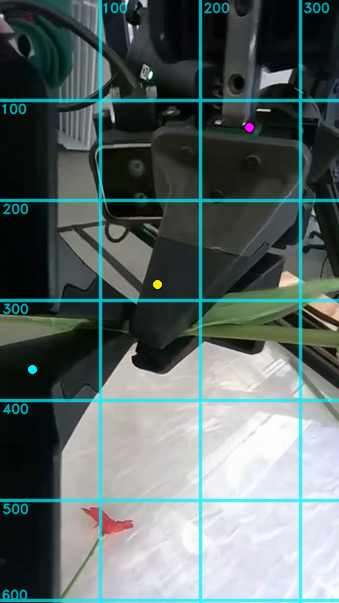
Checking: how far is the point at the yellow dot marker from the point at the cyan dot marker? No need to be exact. Somewhere around 42 millimetres.
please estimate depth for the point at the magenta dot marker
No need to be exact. Approximately 104 millimetres.
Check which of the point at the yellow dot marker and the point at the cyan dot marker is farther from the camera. The more distant is the point at the yellow dot marker.
